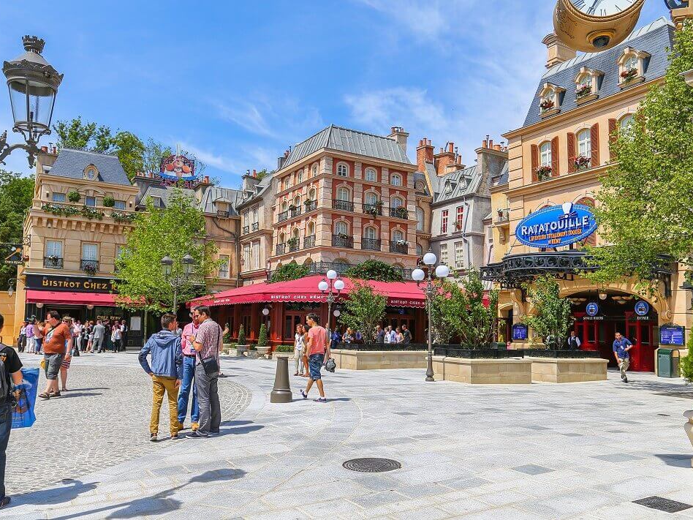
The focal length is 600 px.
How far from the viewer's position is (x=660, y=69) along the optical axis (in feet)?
75.0

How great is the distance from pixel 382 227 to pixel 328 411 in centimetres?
3007

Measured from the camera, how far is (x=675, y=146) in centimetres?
1444

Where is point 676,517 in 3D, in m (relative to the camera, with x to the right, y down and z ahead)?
(2.64, 2.06, 4.86)

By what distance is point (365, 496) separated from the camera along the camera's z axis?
211 inches

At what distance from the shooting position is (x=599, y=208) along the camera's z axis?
56.4 ft

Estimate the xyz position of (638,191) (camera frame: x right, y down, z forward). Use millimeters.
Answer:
(7435, -1731, 15462)

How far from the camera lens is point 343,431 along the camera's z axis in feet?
27.9

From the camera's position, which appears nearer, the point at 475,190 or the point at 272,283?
the point at 272,283

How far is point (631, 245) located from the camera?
15.2 metres

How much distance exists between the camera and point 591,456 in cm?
707

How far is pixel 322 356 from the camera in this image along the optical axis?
11875 millimetres

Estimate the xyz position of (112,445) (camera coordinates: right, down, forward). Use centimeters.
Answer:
(-297, 236, 757)

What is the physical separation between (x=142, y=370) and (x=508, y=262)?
14620 mm

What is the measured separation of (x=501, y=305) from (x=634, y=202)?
1412 centimetres

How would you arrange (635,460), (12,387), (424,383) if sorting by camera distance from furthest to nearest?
(424,383), (635,460), (12,387)

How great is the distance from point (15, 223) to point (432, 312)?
3715cm

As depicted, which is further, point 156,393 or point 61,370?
point 61,370

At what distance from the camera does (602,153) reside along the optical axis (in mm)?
24470

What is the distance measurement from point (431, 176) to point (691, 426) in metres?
41.4

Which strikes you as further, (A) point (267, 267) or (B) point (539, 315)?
(A) point (267, 267)

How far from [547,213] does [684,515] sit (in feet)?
67.7

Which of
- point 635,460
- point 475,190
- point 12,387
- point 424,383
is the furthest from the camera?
point 475,190
